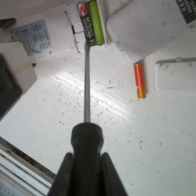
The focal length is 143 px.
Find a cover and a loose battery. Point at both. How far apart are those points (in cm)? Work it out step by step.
Cover: at (180, 73), depth ≈ 15.6 cm
Loose battery: at (140, 79), depth ≈ 16.8 cm
Difference in the image plane ≈ 4.0 cm
Depth difference = 16.8 - 15.6 = 1.2 cm
Straight-line distance = sqrt(difference in the image plane^2 + depth difference^2) = sqrt(4.0^2 + 1.2^2) = 4.2 cm
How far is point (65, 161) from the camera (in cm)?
7.1
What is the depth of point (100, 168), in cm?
6.9
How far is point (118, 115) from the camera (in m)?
0.201
